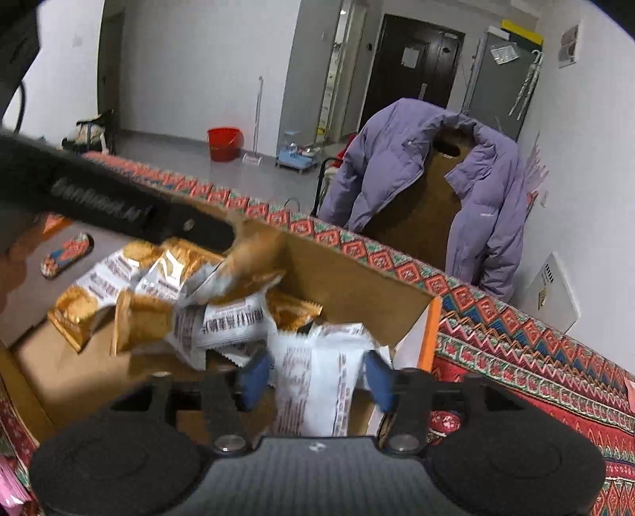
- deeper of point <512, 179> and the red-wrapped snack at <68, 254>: Point <512, 179>
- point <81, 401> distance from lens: 150 mm
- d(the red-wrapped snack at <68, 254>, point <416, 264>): 390 mm
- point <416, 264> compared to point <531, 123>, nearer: Point <416, 264>
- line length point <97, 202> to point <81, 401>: 168 mm
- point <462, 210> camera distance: 767 mm
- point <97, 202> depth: 73 mm
